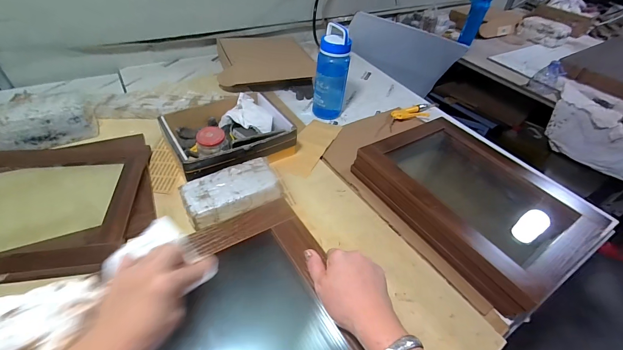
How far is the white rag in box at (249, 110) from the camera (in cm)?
86.1
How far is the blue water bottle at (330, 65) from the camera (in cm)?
96.3
